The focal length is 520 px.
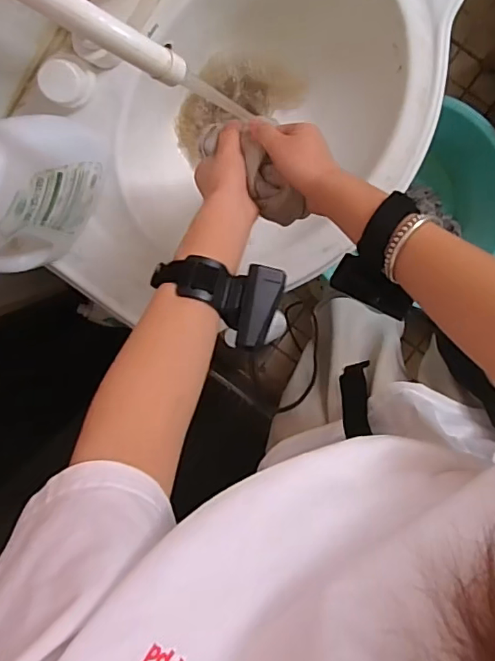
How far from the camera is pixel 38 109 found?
0.59 m

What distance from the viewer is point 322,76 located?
624 millimetres

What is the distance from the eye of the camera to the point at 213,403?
1304mm

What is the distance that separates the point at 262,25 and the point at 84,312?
59.1cm

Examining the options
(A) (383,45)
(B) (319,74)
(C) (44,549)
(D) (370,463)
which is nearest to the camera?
(C) (44,549)

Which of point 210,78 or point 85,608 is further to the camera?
point 210,78

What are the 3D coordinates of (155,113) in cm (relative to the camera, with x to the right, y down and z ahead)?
(-11.8, -27.8, 64.1)

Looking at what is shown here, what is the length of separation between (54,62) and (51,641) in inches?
20.65

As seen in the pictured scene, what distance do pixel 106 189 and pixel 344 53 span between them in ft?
1.09

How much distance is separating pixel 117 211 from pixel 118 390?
32.9 centimetres

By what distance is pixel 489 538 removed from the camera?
24.7cm

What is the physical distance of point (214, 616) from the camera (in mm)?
269

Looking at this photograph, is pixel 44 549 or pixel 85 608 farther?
pixel 44 549

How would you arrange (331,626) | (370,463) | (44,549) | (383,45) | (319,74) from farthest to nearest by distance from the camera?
(319,74) → (383,45) → (370,463) → (44,549) → (331,626)

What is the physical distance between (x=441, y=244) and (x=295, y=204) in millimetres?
157

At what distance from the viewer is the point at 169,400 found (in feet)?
1.23

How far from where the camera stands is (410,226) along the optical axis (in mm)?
363

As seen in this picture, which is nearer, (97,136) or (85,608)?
(85,608)

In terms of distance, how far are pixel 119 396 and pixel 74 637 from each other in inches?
6.14

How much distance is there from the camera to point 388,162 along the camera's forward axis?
22.03 inches

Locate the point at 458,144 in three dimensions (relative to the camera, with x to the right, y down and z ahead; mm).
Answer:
(492, -434, 1140)

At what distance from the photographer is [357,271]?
414 mm

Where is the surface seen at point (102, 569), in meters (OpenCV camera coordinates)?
(-0.067, 0.110, 0.270)
